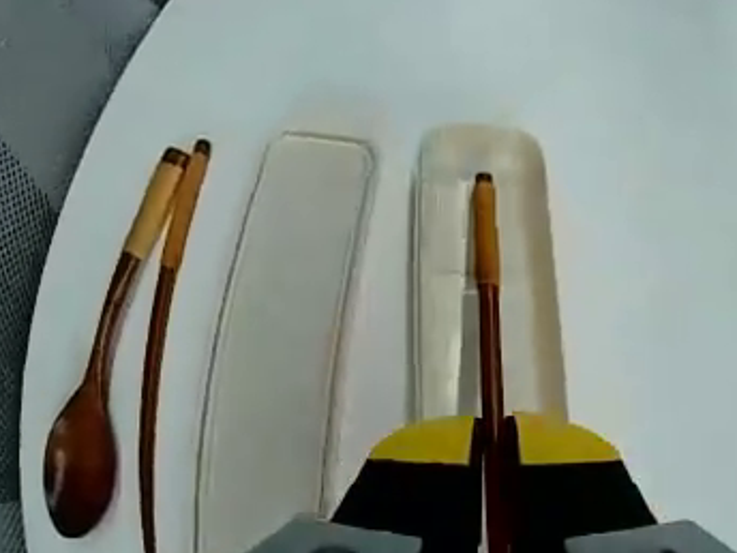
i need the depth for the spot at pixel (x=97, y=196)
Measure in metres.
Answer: 0.206 metres
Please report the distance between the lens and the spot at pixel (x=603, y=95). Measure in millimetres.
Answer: 210 millimetres
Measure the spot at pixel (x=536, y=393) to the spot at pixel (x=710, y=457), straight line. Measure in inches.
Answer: 3.7 inches
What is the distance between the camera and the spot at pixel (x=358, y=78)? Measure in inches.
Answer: 8.6 inches
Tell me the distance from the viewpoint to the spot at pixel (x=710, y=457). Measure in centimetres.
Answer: 14.8 centimetres
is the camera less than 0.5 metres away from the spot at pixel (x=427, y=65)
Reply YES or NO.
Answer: YES
